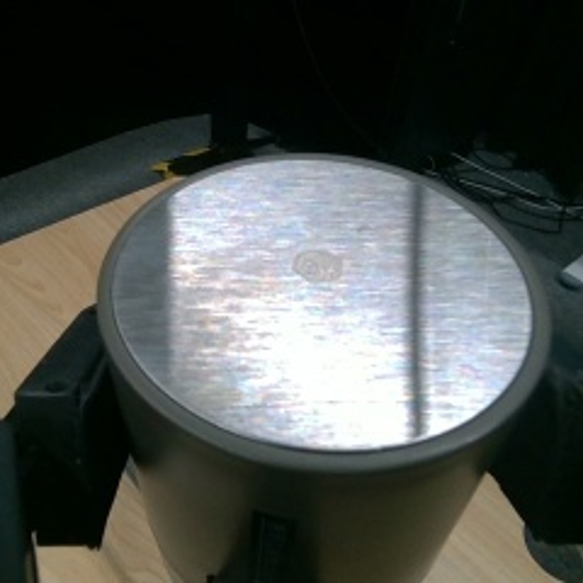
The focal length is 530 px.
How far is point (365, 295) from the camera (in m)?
0.070
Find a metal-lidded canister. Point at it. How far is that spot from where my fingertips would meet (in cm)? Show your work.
Where the fingertips would meet: pixel (285, 332), depth ≈ 11.2 cm
Metal-lidded canister: pixel (326, 309), depth ≈ 6.8 cm
Ahead = object depth - fingertip depth = 6.8 - 11.2 = -4.4 cm
Right of the fingertips ≈ 0.2 cm
Down from the fingertips ≈ -0.6 cm
Distance = √(ahead² + right² + down²) = √((-4.4)² + 0.2² + (-0.6)²) = 4.4 cm
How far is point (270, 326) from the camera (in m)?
0.066
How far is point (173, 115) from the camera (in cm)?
179.2
